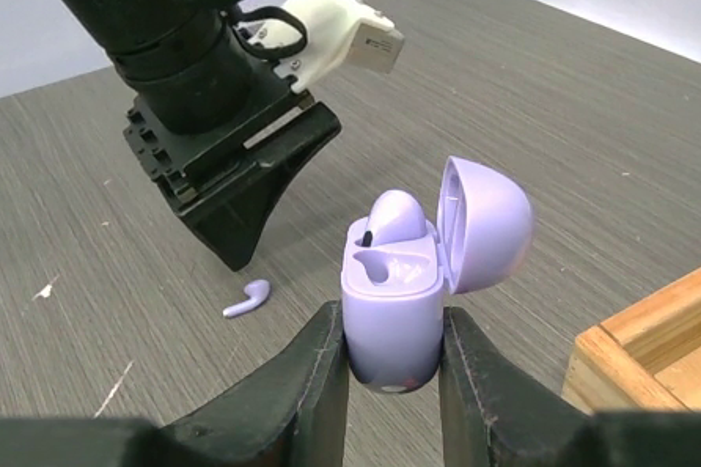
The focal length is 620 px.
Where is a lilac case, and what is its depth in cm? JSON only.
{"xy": [396, 283], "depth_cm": 11.8}
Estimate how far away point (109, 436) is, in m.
0.036
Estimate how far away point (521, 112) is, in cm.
54.3
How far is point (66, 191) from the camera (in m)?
0.477
